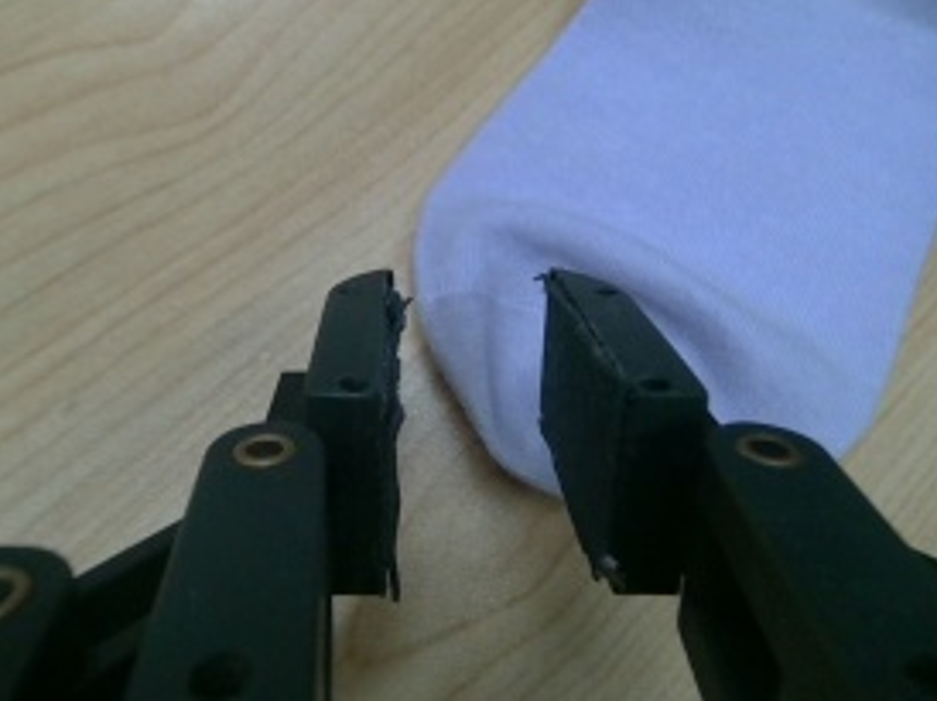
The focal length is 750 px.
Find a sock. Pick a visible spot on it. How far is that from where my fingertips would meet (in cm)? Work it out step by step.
Where the fingertips would meet: pixel (457, 340), depth ≈ 11.4 cm
Sock: pixel (716, 155), depth ≈ 14.0 cm
Ahead = object depth − fingertip depth = 14.0 − 11.4 = 2.6 cm
Right of the fingertips ≈ 5.2 cm
Down from the fingertips ≈ -3.3 cm
Straight-line distance = √(ahead² + right² + down²) = √(2.6² + 5.2² + (-3.3)²) = 6.7 cm
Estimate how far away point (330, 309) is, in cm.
9.1
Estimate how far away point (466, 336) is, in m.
0.105
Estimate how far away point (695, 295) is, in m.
0.110
